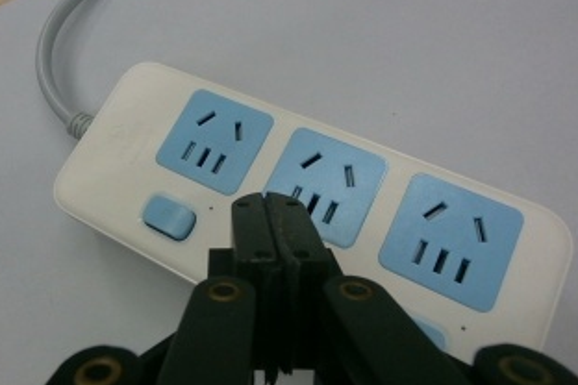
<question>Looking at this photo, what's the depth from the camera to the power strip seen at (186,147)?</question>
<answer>Somewhere near 15 cm.</answer>
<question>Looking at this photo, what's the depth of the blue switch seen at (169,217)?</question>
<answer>Somewhere near 14 cm.</answer>
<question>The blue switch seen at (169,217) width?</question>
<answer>I'd estimate 1 cm.</answer>
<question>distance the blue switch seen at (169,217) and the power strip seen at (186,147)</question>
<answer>I get 3 cm.</answer>
